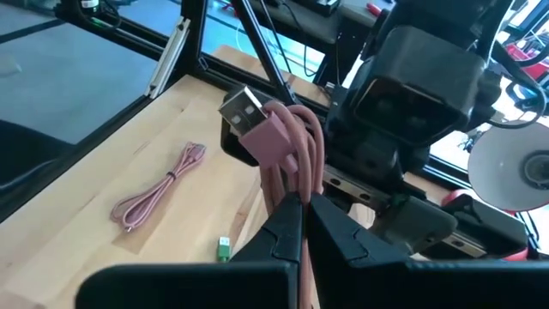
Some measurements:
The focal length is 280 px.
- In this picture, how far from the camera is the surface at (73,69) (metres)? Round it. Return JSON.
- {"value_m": 1.68}
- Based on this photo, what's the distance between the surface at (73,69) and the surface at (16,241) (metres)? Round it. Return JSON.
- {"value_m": 1.83}
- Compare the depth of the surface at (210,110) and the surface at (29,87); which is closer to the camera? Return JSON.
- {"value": "surface at (210,110)"}
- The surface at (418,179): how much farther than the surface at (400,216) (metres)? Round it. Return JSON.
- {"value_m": 0.42}
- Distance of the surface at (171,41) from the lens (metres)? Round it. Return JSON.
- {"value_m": 0.49}
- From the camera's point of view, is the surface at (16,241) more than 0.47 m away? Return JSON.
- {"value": false}
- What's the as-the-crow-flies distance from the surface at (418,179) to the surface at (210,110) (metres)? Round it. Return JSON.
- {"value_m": 0.43}
